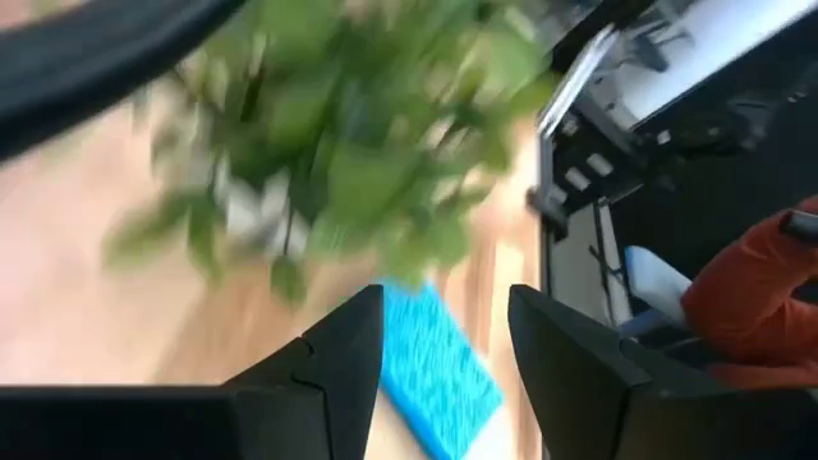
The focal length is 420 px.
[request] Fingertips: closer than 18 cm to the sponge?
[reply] Yep
